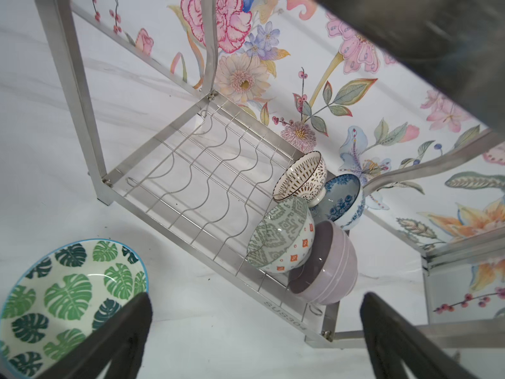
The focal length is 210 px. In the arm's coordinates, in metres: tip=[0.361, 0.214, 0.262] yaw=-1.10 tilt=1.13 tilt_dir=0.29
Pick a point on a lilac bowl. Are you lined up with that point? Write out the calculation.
Lilac bowl: pixel (323, 281)
Spot straight below the gripper: (181, 335)
Error right in the picture: about 0.143 m
Error up in the picture: about 0.046 m
Picture right, in the arm's axes = (cos(yaw), sin(yaw)) = (cos(-1.10), sin(-1.10)) = (0.454, -0.891)
Picture up, in the arm's axes = (-sin(yaw), cos(yaw)) = (0.891, 0.454)
Move = error right * picture right + error up * picture up = 0.143 * (0.454, -0.891) + 0.046 * (0.891, 0.454) = (0.106, -0.107) m
New position = tip + move = (0.361, 0.214) + (0.106, -0.107) = (0.467, 0.107) m
Distance to move = sqrt(0.106^2 + (-0.107)^2) = 0.151 m
Lined up (within 0.02 m)? 0.151 >= 0.02, so no
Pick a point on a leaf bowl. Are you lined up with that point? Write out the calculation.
Leaf bowl: pixel (78, 285)
Spot straight below the gripper: (181, 335)
Error right in the picture: about -0.133 m
Error up in the picture: about 0.044 m
Picture right, in the arm's axes = (cos(yaw), sin(yaw)) = (cos(-1.10), sin(-1.10)) = (0.454, -0.891)
Picture up, in the arm's axes = (-sin(yaw), cos(yaw)) = (0.891, 0.454)
Move = error right * picture right + error up * picture up = -0.133 * (0.454, -0.891) + 0.044 * (0.891, 0.454) = (-0.021, 0.138) m
New position = tip + move = (0.361, 0.214) + (-0.021, 0.138) = (0.340, 0.352) m
Distance to move = sqrt((-0.021)^2 + 0.138^2) = 0.140 m
Lined up (within 0.02 m)? 0.140 >= 0.02, so no
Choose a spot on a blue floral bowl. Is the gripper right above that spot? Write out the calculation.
Blue floral bowl: pixel (344, 189)
Spot straight below the gripper: (181, 335)
Error right in the picture: about 0.260 m
Error up in the picture: about 0.224 m
Picture right, in the arm's axes = (cos(yaw), sin(yaw)) = (cos(-1.10), sin(-1.10)) = (0.454, -0.891)
Picture up, in the arm's axes = (-sin(yaw), cos(yaw)) = (0.891, 0.454)
Move = error right * picture right + error up * picture up = 0.260 * (0.454, -0.891) + 0.224 * (0.891, 0.454) = (0.318, -0.130) m
New position = tip + move = (0.361, 0.214) + (0.318, -0.130) = (0.679, 0.084) m
Distance to move = sqrt(0.318^2 + (-0.130)^2) = 0.344 m
Lined up (within 0.02 m)? 0.344 >= 0.02, so no
